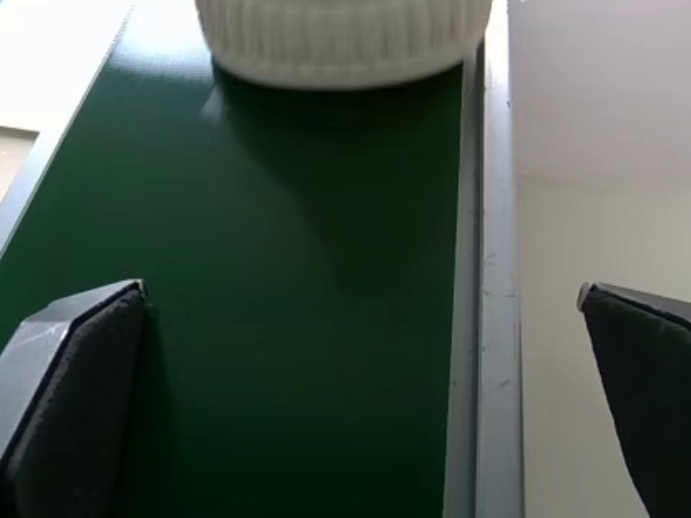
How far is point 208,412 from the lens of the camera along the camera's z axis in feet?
0.306

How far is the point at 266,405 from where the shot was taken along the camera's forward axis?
9.3cm

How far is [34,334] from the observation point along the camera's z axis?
0.073 metres

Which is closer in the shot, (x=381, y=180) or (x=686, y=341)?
(x=686, y=341)

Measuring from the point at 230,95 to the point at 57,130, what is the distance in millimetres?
37

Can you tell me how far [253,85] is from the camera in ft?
0.429

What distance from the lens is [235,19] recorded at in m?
0.128

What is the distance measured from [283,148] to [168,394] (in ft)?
0.165

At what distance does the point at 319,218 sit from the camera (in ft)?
0.368

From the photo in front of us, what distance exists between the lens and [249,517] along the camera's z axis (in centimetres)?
8.5

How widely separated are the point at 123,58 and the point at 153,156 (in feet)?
0.111

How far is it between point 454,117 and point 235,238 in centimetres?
4.7

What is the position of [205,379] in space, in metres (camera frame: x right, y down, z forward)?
(-0.021, 0.018, 0.097)

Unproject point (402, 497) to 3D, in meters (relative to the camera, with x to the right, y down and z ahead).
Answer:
(0.007, 0.031, 0.084)

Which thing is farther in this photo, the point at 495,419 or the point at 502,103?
the point at 502,103

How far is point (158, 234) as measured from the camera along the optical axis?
0.371ft
